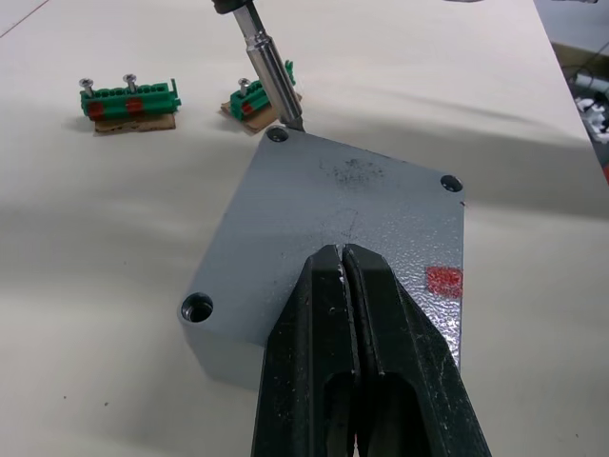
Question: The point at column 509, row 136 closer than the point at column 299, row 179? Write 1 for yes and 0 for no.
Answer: 0

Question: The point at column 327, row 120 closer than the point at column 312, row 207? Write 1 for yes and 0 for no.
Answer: 0

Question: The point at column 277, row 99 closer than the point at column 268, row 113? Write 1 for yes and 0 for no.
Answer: 1

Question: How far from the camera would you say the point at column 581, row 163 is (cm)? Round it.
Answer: 24

